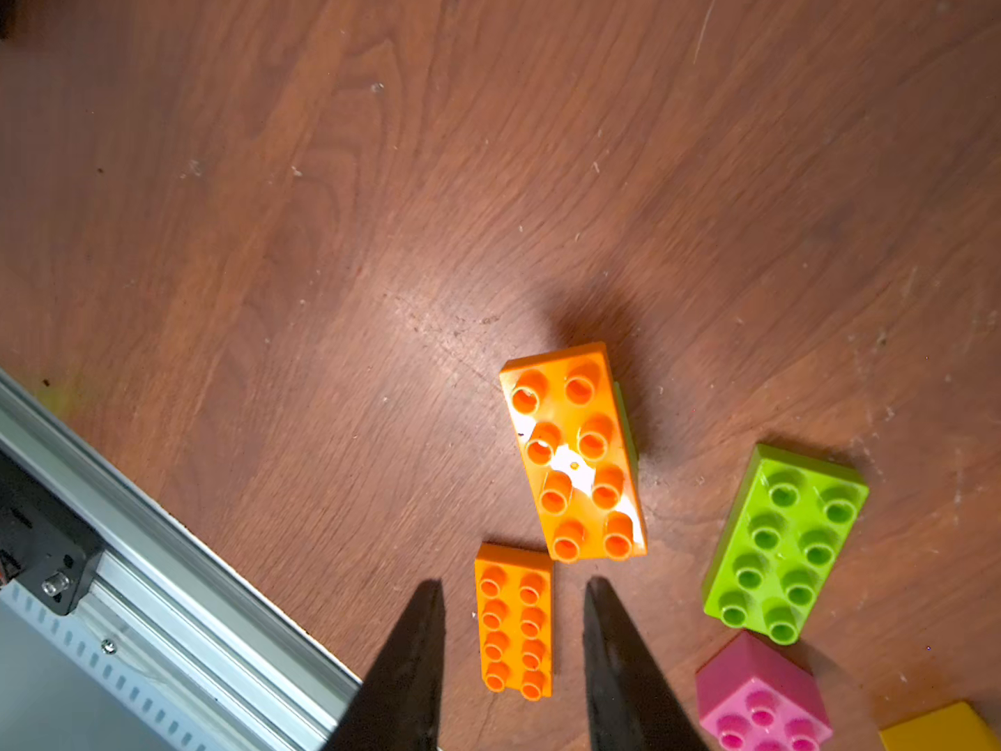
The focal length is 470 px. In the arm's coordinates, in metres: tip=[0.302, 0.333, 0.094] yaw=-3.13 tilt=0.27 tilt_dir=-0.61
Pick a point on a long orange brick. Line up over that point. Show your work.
Long orange brick: at (573, 452)
Going straight down, the gripper lands at: (559, 469)
Error right in the image ~ 0.004 m
Error up in the image ~ 0.005 m
Image right, in the arm's axes = (cos(yaw), sin(yaw)) = (cos(-3.13), sin(-3.13)) = (-1.000, -0.012)
Image up, in the arm's axes = (-sin(yaw), cos(yaw)) = (0.012, -1.000)
Move = error right * image right + error up * image up = 0.004 * (-1.000, -0.012) + 0.005 * (0.012, -1.000) = (-0.004, -0.005) m
Target = tip + move = (0.302, 0.333) + (-0.004, -0.005) = (0.298, 0.328) m
Length of the move = sqrt((-0.004)**2 + (-0.005)**2) = 0.006 m
Lined up before moving (within 0.02 m)? 0.006 < 0.02, so yes
